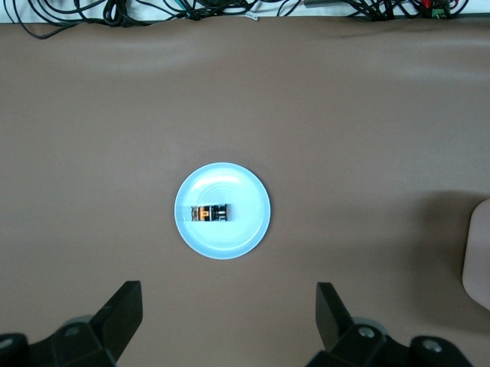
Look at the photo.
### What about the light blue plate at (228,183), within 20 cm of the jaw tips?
No.

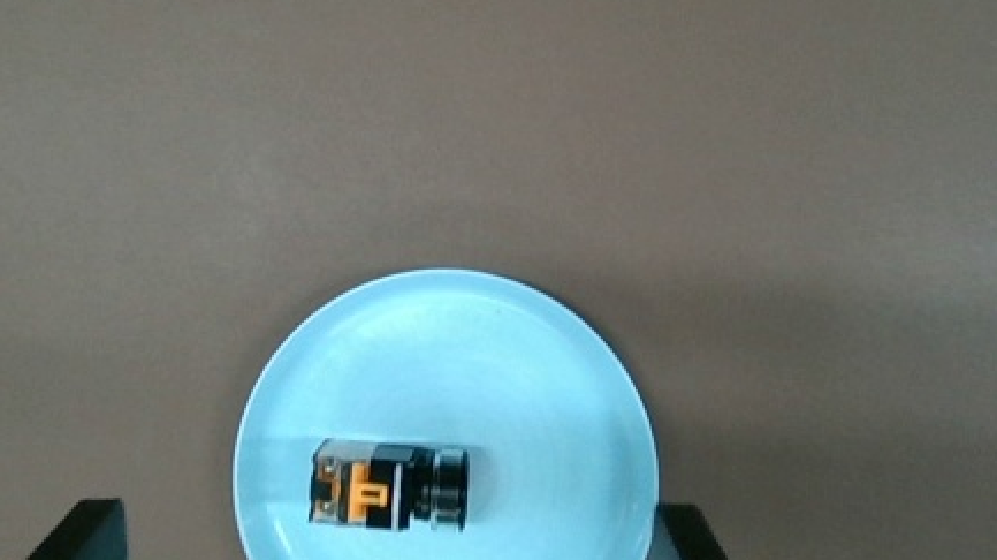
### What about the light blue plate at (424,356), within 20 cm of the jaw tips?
No.

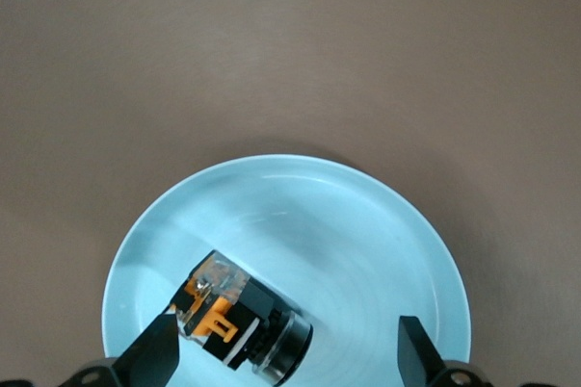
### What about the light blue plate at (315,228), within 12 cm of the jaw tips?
Yes.

